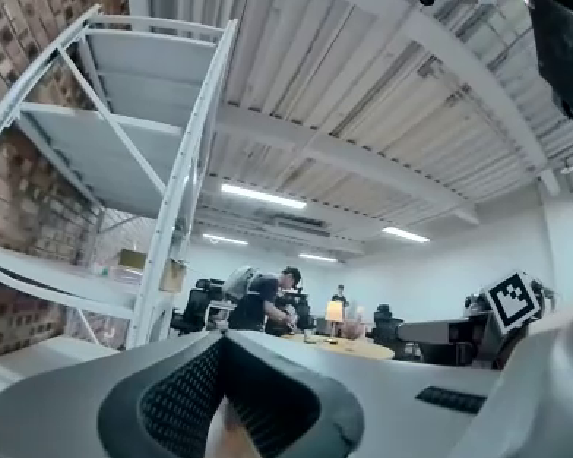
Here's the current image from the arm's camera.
| distance from camera to the point at (310, 226) | 5.3 m. |
| distance from camera to the point at (244, 144) | 2.8 m. |
| distance from camera to the point at (237, 207) | 4.7 m. |
| distance from camera to the point at (252, 164) | 3.3 m. |
| distance from camera to the point at (380, 84) | 1.8 m. |
| distance from camera to the point at (249, 103) | 2.1 m. |
